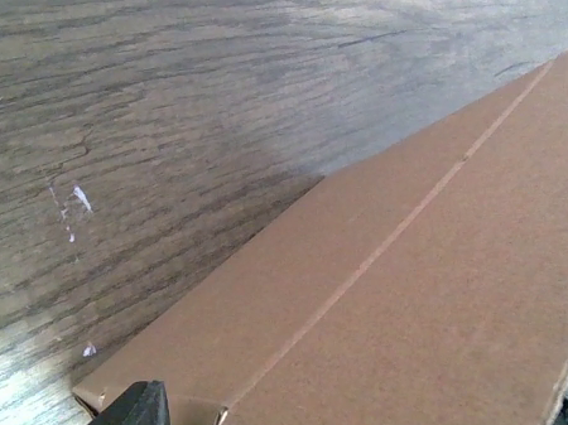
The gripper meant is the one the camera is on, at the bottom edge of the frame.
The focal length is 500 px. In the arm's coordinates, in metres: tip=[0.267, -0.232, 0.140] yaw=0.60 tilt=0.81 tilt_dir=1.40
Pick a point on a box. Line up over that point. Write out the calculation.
Box: at (369, 368)
Where the gripper would land: (263, 408)
Error right in the image ≈ 0.012 m
Error up in the image ≈ 0.009 m
Image right, in the arm's axes = (cos(yaw), sin(yaw)) = (cos(0.60), sin(0.60)) = (0.825, 0.565)
Image up, in the arm's axes = (-sin(yaw), cos(yaw)) = (-0.565, 0.825)
Move = error right × image right + error up × image up = 0.012 × (0.825, 0.565) + 0.009 × (-0.565, 0.825) = (0.005, 0.014) m
Target = tip + move = (0.267, -0.232) + (0.005, 0.014) = (0.272, -0.218) m
Distance to move = √(0.005² + 0.014²) = 0.015 m
Already lined up (within 0.02 m)? 0.015 < 0.02, so yes
